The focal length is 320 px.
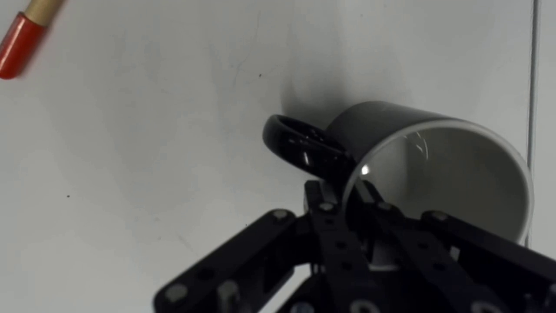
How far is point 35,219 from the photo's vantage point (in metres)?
0.257

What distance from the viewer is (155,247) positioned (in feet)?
0.848

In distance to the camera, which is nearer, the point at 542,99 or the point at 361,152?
the point at 361,152

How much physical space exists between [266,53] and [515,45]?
0.166m

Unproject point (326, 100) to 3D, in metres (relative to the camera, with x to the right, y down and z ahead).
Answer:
(0.034, -0.040, 0.225)

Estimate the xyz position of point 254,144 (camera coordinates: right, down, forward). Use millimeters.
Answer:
(-18, -9, 235)

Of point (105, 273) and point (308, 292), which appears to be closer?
point (308, 292)

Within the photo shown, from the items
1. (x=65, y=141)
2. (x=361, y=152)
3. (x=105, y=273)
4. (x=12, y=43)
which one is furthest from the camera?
(x=105, y=273)

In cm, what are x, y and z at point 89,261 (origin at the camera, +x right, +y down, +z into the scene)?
(-15.7, 8.7, 26.4)

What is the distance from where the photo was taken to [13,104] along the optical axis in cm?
23.5

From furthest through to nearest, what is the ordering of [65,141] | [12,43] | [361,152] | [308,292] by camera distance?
[65,141]
[12,43]
[361,152]
[308,292]

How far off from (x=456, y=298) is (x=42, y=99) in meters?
0.277

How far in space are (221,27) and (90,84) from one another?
10.4cm

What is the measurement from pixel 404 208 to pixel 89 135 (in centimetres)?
23.8

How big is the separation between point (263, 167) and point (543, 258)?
16.9cm

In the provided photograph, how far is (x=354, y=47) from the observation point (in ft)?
0.707

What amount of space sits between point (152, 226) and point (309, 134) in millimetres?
166

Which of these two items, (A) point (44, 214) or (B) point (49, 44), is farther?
(A) point (44, 214)

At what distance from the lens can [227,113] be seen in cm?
23.0

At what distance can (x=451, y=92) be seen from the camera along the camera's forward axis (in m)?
0.220

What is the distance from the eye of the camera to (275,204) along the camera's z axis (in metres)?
0.245

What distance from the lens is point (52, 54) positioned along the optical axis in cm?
22.6

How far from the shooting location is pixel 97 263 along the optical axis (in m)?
0.264
